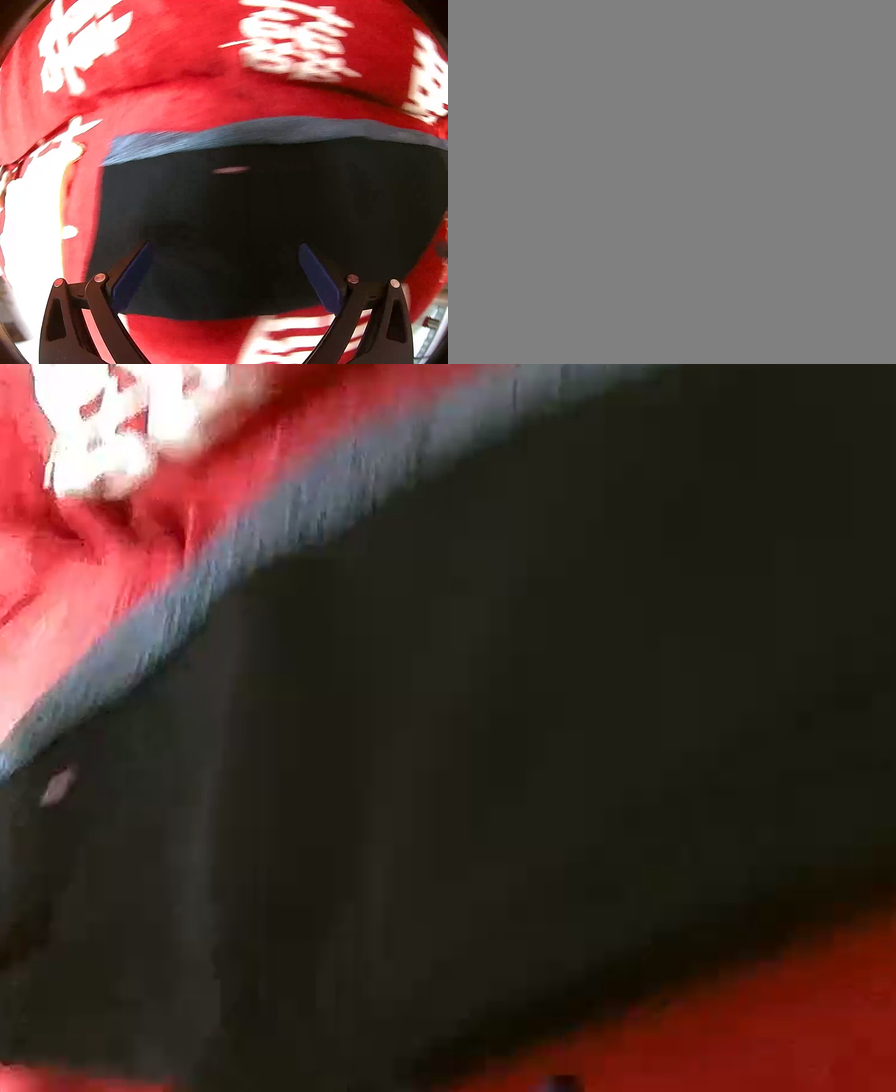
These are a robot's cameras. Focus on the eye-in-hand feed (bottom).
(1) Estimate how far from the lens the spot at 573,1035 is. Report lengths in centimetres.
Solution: 15.4 centimetres
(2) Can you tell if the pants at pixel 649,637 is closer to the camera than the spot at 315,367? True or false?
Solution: true
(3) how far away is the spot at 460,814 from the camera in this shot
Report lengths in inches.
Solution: 7.3 inches
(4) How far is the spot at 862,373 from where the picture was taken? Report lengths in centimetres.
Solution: 15.0 centimetres
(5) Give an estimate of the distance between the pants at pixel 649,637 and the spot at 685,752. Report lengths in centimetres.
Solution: 2.9 centimetres
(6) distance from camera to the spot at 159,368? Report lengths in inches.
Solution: 10.9 inches
